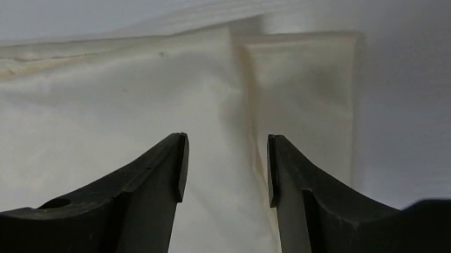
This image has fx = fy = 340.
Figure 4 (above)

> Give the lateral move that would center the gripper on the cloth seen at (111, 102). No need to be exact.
I need to move sideways to line up with the cloth seen at (111, 102), and the move is 0.08 metres left.
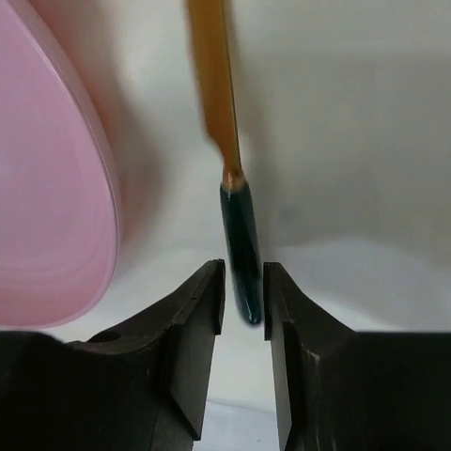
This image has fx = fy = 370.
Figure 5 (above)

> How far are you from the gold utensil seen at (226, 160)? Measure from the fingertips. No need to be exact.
The distance from the fingertips to the gold utensil seen at (226, 160) is 0.04 metres.
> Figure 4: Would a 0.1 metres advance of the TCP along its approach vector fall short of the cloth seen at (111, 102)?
No.
